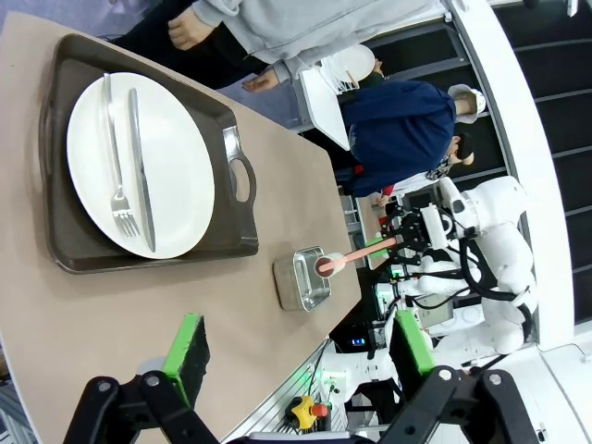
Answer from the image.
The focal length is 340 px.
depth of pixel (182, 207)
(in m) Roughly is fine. 0.46
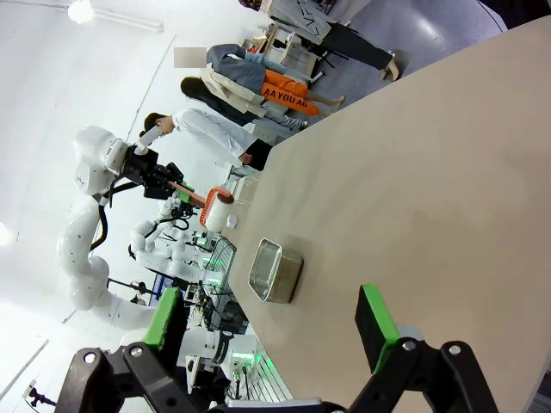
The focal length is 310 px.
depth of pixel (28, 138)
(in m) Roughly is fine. 3.30
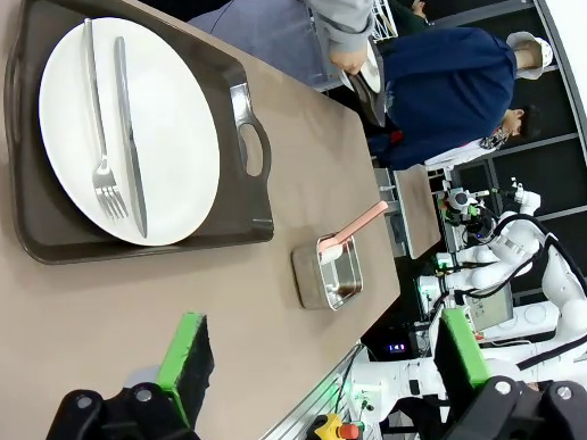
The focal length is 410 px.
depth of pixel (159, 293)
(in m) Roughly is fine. 0.42
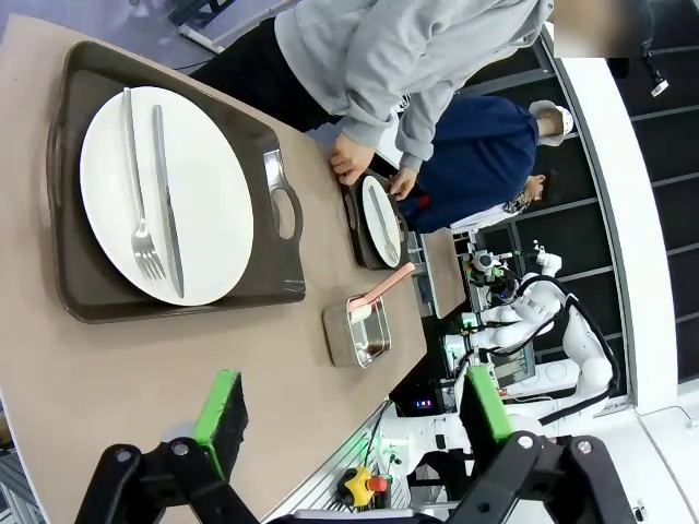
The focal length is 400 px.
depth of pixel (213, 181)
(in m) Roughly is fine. 0.47
